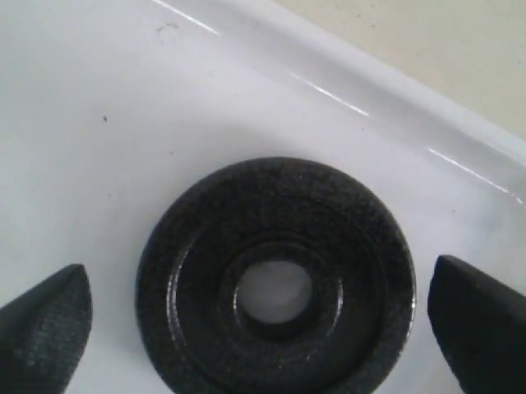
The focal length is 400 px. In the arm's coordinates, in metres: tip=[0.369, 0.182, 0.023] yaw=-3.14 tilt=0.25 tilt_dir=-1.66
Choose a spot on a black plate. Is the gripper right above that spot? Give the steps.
Black plate: pixel (276, 282)
Spot straight below the gripper: (263, 266)
Gap right in the image ≈ 0.005 m
Gap up in the image ≈ -0.006 m
Image right, in the arm's axes = (cos(yaw), sin(yaw)) = (cos(-3.14), sin(-3.14)) = (-1.000, -0.002)
Image up, in the arm's axes = (-sin(yaw), cos(yaw)) = (0.002, -1.000)
Move = gap right × image right + gap up × image up = 0.005 × (-1.000, -0.002) + (-0.006) × (0.002, -1.000) = (-0.005, 0.006) m
Goal = tip + move = (0.369, 0.182) + (-0.005, 0.006) = (0.364, 0.188) m
Distance to move = √((-0.005)² + 0.006²) = 0.008 m
Lined up (within 0.02 m)? 0.008 < 0.02, so yes
